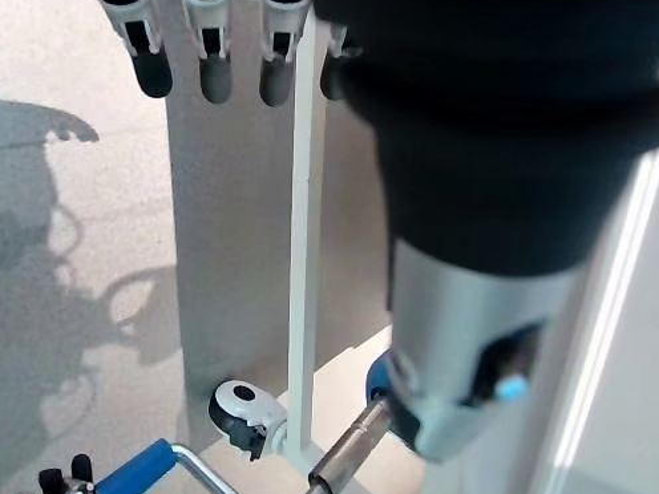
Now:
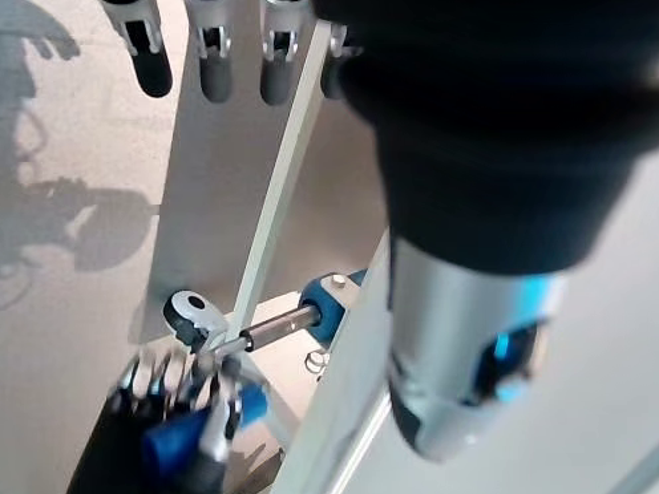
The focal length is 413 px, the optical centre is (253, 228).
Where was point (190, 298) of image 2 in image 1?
[236, 389]
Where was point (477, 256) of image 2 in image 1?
on the gripper
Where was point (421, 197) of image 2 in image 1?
on the gripper
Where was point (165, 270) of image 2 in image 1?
[200, 362]
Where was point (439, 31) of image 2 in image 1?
on the gripper
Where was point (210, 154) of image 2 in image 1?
[219, 224]
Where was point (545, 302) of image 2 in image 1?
on the gripper
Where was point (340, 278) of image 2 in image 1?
hidden
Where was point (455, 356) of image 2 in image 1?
on the gripper
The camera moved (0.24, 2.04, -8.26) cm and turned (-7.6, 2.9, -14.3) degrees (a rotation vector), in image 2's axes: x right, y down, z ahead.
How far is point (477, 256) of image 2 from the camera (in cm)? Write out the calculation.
In image 1: it moves with the camera, so can't triangulate
Depth ≈ 6.0 cm
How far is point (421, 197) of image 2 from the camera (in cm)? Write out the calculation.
In image 1: it moves with the camera, so can't triangulate
Depth ≈ 6.2 cm
